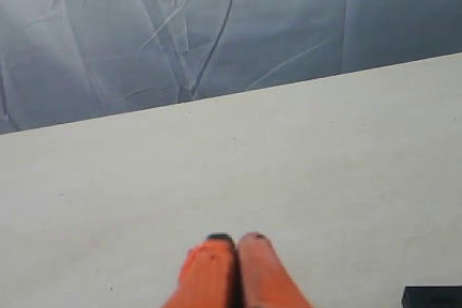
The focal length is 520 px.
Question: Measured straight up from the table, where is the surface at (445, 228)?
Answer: Roughly 0 mm.

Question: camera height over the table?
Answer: Roughly 412 mm.

